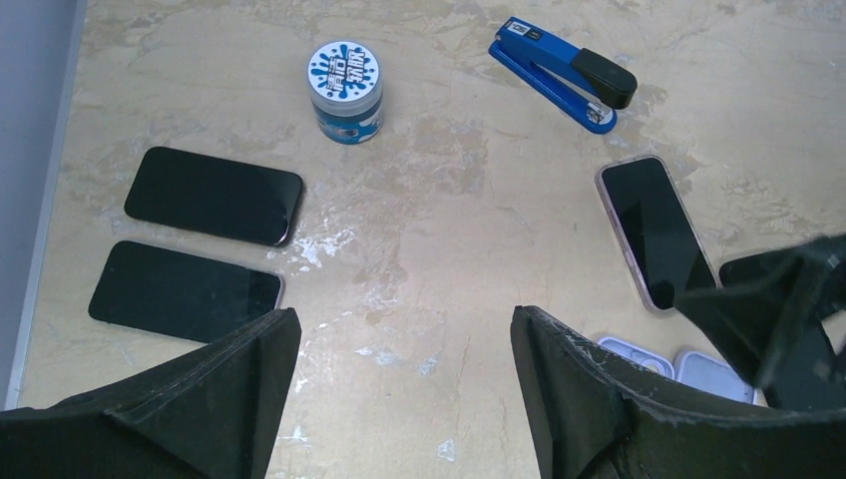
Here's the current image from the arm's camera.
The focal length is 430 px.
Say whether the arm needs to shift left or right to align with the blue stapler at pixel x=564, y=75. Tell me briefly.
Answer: Going by the photo, right.
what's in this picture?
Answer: a few dark-screened phones, a blue and black stapler and a small round tub with a blue and white lid are spread over a worn beige surface, with black gripper parts along the edge.
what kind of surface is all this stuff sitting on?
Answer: a worn, scuffed beige surface
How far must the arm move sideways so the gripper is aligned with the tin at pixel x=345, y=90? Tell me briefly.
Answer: For the tin at pixel x=345, y=90: 6.0 centimeters left.
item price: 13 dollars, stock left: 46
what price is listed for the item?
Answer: the listed price is 13 dollars.
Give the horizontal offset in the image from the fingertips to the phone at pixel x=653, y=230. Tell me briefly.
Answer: Best guess: 22.4 centimeters right.
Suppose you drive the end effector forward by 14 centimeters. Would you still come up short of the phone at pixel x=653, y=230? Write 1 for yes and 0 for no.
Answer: 1
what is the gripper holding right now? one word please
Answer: nothing
